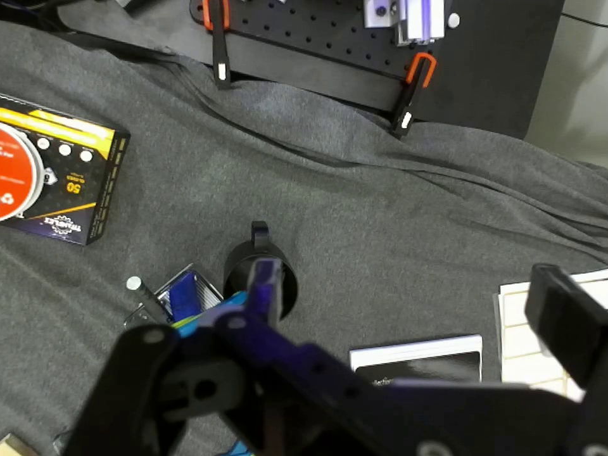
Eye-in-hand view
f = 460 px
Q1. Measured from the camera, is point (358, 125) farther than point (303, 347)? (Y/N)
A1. Y

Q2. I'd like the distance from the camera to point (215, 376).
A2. 113 mm

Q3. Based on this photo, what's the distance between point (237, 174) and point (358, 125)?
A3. 162 mm

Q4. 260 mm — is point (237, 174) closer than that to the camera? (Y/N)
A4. N

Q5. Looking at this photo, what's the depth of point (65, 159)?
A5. 494 mm

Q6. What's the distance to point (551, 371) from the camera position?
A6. 711 mm

